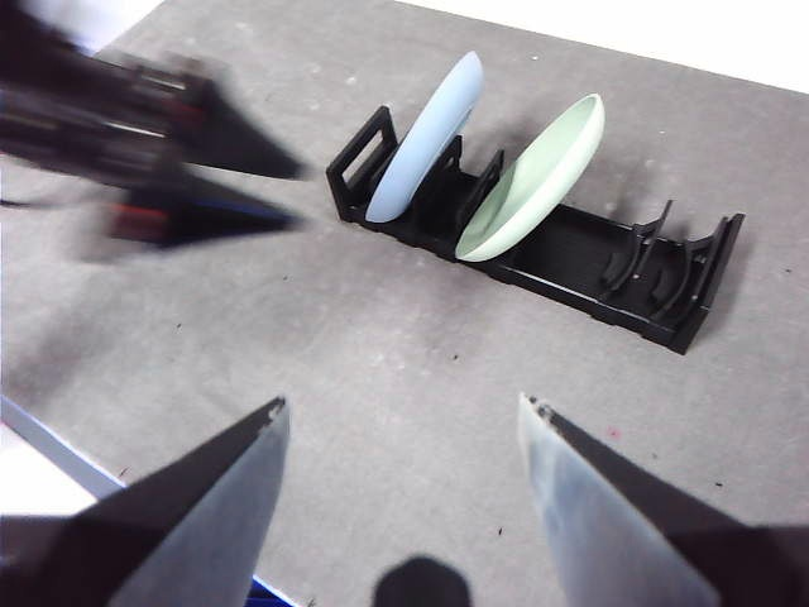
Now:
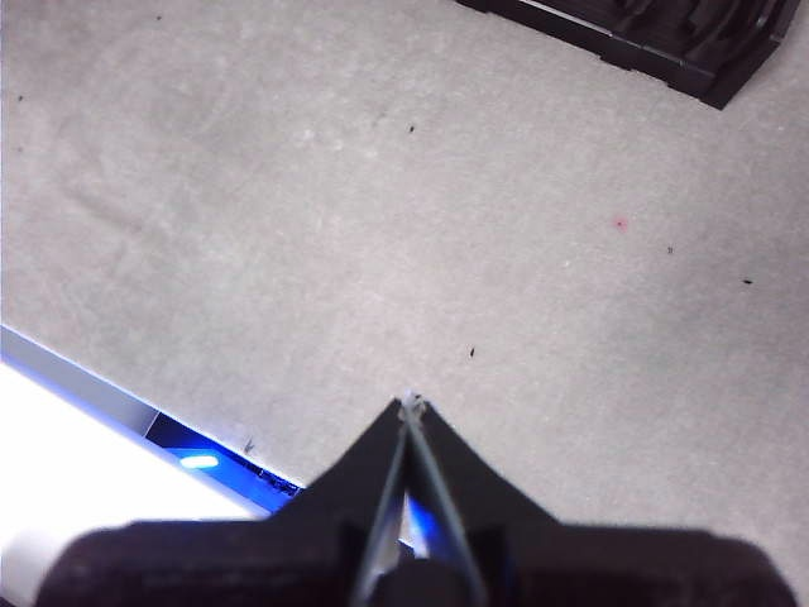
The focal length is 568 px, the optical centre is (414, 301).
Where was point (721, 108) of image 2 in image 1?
[682, 353]
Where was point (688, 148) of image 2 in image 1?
[661, 380]
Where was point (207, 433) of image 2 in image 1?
[278, 589]
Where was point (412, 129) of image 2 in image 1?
[456, 357]
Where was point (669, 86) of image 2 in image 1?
[642, 337]
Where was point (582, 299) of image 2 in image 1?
hidden
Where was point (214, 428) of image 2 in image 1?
[285, 585]
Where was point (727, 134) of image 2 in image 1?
[689, 372]
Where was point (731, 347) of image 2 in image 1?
hidden
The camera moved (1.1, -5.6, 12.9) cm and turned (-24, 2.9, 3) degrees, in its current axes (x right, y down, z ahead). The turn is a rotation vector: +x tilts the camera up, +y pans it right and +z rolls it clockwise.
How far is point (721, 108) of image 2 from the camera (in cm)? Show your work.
Same point in image 1: (682, 353)
Lens distortion: small
Without the rotation = (682, 353) rotated by (24, -2.9, -3) degrees = (657, 95)
Parallax in x = 657 - 721 = -64 px
Pixels from centre = 657 - 414 = 243 px
Depth = (focal length × move right - pixels from centre × move ahead) / parallax = (568 × 1.1 - 243 × 12.9) / (-64) = (624.8 - 3134.7) / (-64) = -2509.9 / (-64) = 39.2 cm
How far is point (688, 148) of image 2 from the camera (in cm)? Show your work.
Same point in image 1: (661, 380)
Lens distortion: small
Without the rotation = (661, 380) rotated by (24, -2.9, -3) degrees = (633, 125)
Parallax in x = 633 - 688 = -55 px
Pixels from centre = 633 - 414 = 219 px
Depth = (focal length × move right - pixels from centre × move ahead) / parallax = (568 × 1.1 - 219 × 12.9) / (-55) = (624.8 - 2825.1) / (-55) = -2200.3 / (-55) = 40.0 cm
